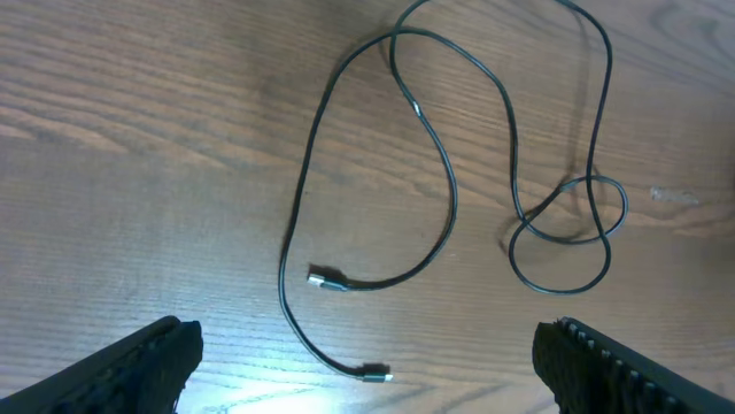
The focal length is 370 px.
What depth does the camera see pixel column 56, row 268 at in centimetres?
Answer:
27.4 centimetres
Of pixel column 137, row 229 and pixel column 613, row 183, which has the smaller depth?
Answer:
Pixel column 137, row 229
quick q: pixel column 708, row 334 farther from cam than pixel column 346, row 321? Reply YES or NO.
Answer:
YES
Distance of pixel column 224, row 113 from the lens in centimetres?
Answer:
31.0 centimetres
From this vantage point, how far off is pixel column 237, row 200 in centimetres?
Answer:
31.1 centimetres
what is distance between pixel column 613, row 183 and pixel column 708, row 334
Measure in centimetres.
Answer:
24.6 centimetres
